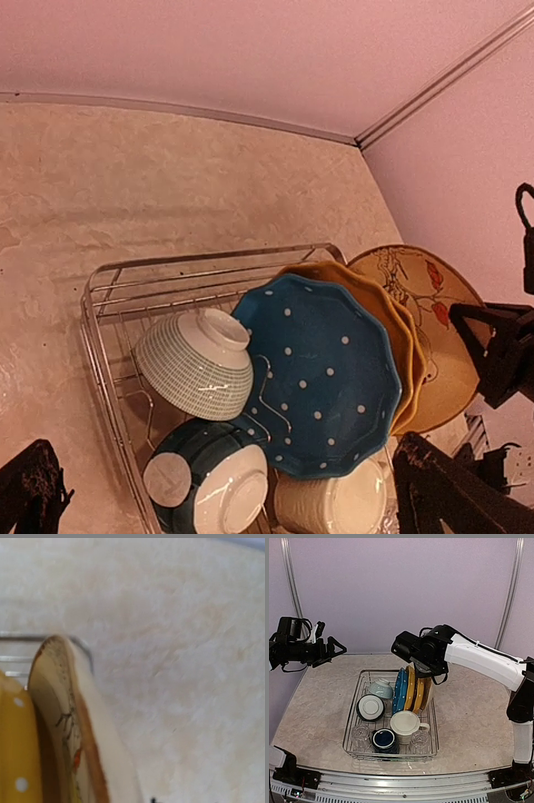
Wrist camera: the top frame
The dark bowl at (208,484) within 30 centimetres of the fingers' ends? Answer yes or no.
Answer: Yes.
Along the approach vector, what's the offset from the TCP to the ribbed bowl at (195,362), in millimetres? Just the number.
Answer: 171
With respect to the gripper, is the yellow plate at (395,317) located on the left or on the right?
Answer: right
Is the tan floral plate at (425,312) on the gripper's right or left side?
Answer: right
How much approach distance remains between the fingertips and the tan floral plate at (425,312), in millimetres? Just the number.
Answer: 235
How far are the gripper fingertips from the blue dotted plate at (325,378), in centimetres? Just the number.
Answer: 26.3
